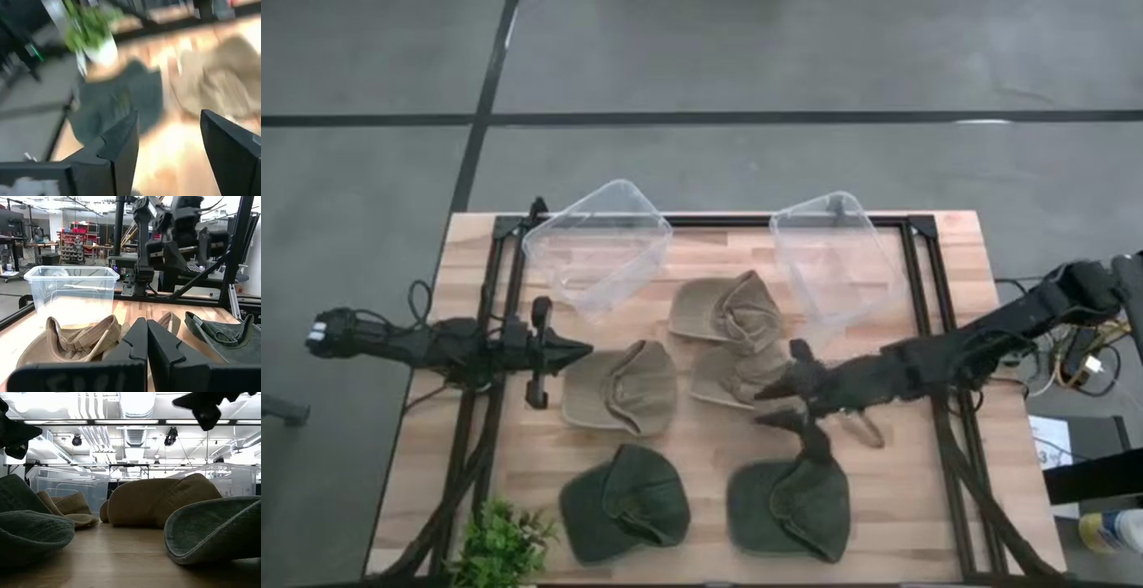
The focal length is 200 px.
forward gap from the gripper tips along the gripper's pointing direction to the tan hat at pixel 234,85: 0.25 meters.
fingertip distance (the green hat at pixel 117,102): 0.32 meters.
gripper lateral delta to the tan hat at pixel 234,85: 0.14 meters right.
